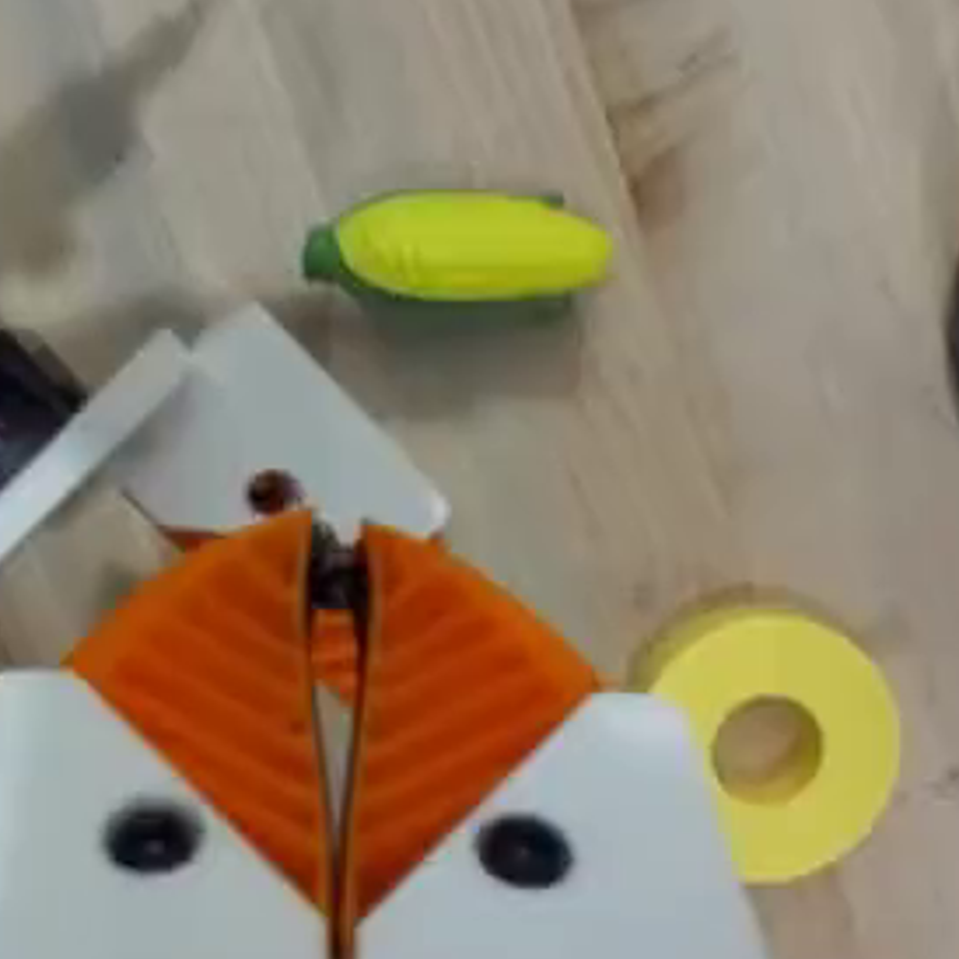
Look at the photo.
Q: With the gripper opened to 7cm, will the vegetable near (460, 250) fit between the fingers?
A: Yes.
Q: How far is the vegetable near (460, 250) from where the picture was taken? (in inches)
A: Around 14.4in.
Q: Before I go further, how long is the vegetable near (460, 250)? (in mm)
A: Roughly 92mm at its longest.
